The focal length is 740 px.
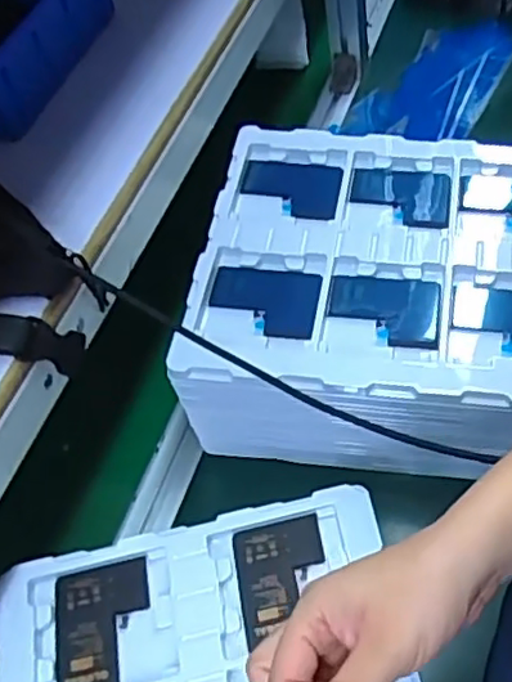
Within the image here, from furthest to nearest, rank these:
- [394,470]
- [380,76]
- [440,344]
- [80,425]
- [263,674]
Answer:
[380,76]
[80,425]
[394,470]
[440,344]
[263,674]

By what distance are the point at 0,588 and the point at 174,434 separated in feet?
0.601

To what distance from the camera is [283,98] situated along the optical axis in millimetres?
988

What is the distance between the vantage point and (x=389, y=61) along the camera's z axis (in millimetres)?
969

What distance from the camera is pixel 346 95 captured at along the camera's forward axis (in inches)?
36.90

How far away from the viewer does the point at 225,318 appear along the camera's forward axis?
24.09 inches

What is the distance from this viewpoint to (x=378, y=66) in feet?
3.175

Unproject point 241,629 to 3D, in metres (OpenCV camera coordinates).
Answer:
(-0.007, 0.205, 0.532)

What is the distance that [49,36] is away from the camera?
2.061 feet

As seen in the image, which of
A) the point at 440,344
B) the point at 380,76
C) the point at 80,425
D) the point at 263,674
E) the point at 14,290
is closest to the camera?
the point at 263,674

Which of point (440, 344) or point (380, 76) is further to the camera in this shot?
point (380, 76)

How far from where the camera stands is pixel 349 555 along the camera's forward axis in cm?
55.6

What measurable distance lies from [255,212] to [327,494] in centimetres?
25.6

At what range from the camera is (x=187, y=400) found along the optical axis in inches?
24.30

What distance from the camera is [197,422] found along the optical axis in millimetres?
643

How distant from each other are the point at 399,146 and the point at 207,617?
0.437 metres

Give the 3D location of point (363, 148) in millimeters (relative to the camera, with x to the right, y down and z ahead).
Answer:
(104, -178, 690)

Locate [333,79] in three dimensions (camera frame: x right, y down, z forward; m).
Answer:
(0.107, -0.338, 0.970)

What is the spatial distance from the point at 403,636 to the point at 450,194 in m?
0.442

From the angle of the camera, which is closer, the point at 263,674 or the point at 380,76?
the point at 263,674

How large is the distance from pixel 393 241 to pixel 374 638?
380 millimetres

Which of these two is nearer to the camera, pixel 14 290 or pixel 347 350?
pixel 14 290

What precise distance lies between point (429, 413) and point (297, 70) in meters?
0.602
